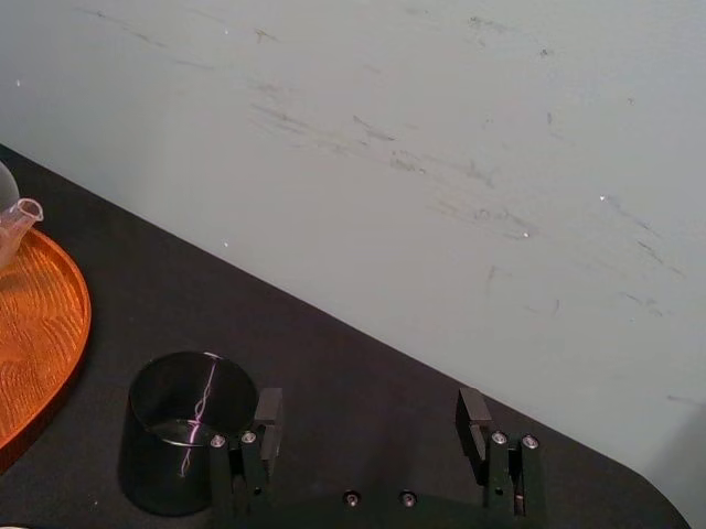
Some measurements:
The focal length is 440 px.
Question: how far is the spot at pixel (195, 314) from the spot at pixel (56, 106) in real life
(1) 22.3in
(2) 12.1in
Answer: (2) 12.1in

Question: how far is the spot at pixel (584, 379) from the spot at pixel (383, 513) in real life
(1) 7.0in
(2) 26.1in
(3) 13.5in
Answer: (3) 13.5in

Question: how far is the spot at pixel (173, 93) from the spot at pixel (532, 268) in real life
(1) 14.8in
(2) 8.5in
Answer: (1) 14.8in

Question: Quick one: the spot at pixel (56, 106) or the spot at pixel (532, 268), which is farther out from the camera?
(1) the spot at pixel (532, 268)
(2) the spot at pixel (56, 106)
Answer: (2) the spot at pixel (56, 106)

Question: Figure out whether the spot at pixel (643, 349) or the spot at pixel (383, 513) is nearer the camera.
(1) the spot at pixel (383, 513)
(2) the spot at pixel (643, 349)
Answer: (1) the spot at pixel (383, 513)

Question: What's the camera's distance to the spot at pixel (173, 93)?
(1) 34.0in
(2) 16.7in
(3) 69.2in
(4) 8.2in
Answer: (2) 16.7in

